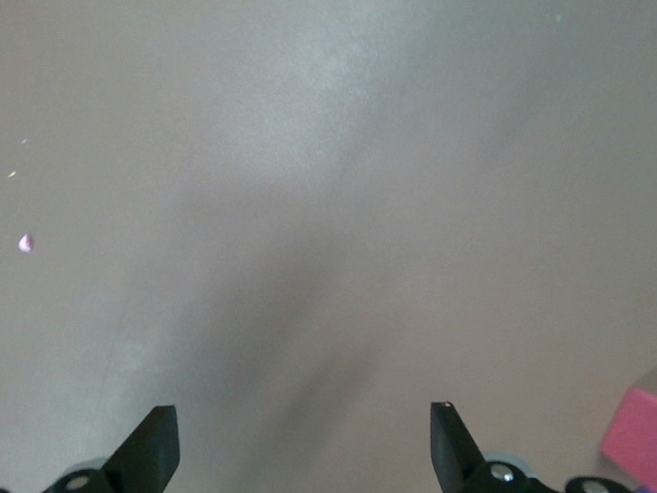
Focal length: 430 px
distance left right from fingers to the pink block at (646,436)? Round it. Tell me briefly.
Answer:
About 26 centimetres right.
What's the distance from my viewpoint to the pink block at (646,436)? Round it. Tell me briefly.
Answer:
33 centimetres.
